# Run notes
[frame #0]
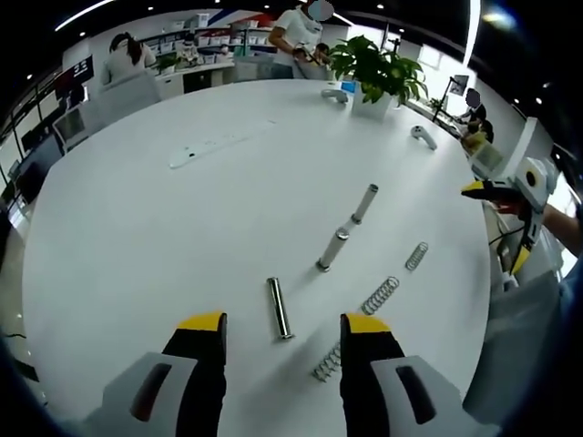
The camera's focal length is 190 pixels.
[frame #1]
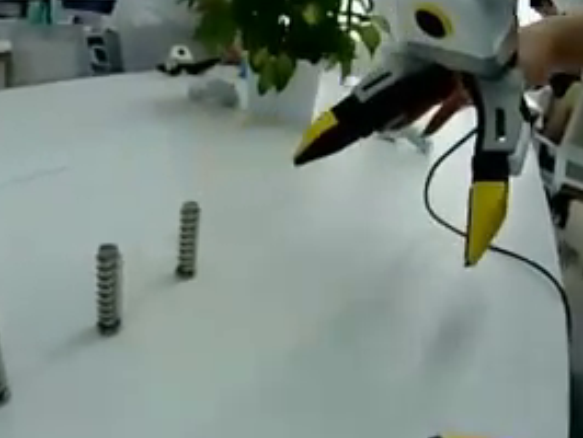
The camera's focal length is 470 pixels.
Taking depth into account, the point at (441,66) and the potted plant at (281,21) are 0.532 m apart.
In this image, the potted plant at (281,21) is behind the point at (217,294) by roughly 0.441 m.
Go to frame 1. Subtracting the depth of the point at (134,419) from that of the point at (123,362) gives 0.036 m.
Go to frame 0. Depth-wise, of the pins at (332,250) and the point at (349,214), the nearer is the pins at (332,250).
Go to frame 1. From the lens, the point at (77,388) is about 0.216 m away.
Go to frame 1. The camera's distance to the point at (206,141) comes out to 0.694 m.
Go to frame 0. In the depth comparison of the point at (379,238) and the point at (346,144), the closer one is the point at (379,238).
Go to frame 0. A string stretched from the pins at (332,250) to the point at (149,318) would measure 0.188 m.
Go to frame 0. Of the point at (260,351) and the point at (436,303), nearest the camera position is the point at (260,351).
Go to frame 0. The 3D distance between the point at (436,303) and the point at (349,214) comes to 0.171 m.
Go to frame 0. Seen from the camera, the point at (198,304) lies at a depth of 0.154 m.
